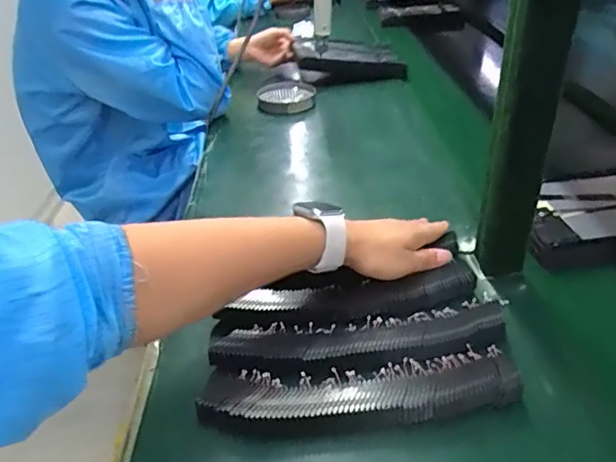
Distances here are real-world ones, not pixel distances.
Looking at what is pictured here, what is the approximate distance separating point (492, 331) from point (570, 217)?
0.754 feet

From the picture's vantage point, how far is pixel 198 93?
0.909 m

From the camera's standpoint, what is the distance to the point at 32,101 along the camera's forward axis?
2.990 feet

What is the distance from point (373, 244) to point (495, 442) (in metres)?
0.200

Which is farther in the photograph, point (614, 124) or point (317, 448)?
point (614, 124)

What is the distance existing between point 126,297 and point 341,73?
795mm

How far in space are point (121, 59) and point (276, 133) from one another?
278 millimetres

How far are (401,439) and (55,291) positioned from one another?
0.274 metres

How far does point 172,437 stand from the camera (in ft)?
1.350

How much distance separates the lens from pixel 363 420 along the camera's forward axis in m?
0.400

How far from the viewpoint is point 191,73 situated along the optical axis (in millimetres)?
867

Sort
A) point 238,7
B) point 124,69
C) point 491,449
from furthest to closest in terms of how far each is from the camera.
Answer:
point 238,7 > point 124,69 > point 491,449

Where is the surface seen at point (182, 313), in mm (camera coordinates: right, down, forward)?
(-96, 63, 390)

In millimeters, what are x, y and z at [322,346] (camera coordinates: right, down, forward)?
(13, 104, 455)

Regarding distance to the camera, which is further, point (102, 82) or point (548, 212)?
point (102, 82)

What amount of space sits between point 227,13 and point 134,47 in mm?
968

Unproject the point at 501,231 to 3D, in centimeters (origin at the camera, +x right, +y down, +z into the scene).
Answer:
(20.6, 0.1, 53.6)

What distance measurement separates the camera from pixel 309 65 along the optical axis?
102.4 centimetres

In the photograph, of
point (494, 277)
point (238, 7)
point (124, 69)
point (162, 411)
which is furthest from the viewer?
point (238, 7)

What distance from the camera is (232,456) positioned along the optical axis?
0.395 m

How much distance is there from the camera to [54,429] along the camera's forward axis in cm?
138.0

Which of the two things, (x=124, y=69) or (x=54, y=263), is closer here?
(x=54, y=263)

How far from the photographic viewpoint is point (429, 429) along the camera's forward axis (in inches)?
15.73
